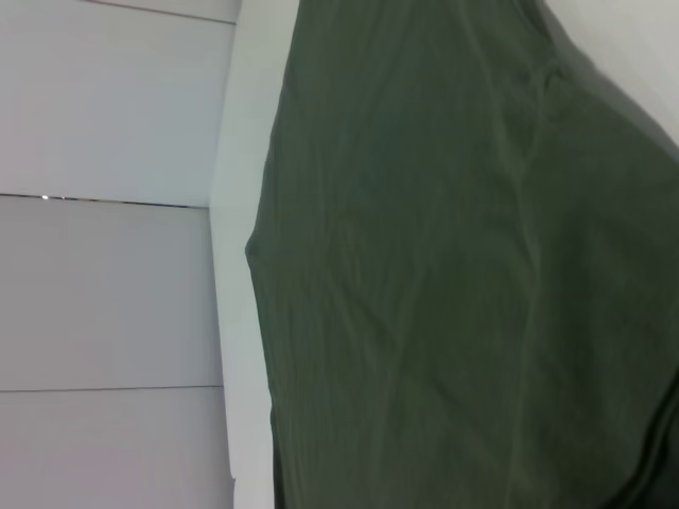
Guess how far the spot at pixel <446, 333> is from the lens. The depth is 12.2 inches.
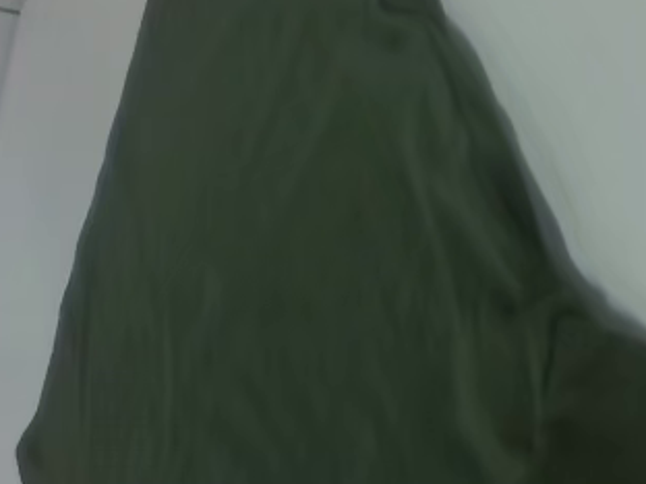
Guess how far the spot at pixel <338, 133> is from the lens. The depth is 16.2 inches.
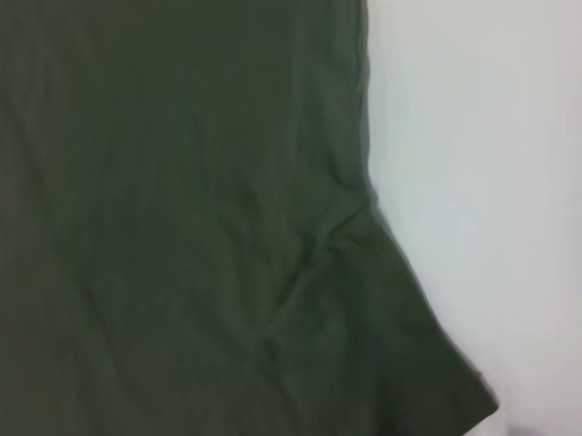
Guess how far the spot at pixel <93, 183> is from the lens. The depth is 12.5 inches.
